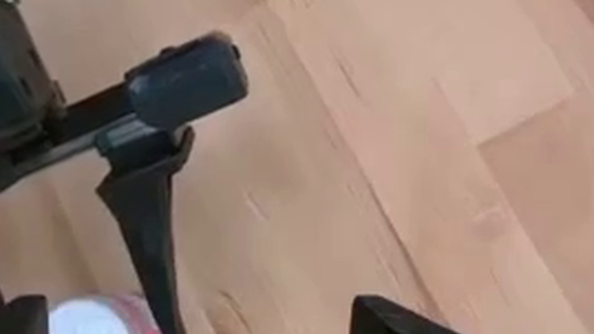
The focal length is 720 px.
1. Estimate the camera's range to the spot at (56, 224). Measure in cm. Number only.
33.7
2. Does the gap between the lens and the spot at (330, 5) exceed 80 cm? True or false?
false
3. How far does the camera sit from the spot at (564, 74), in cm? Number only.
34.0
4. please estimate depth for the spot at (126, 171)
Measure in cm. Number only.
23.3
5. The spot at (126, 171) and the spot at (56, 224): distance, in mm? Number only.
123
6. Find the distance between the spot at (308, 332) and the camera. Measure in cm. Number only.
32.8
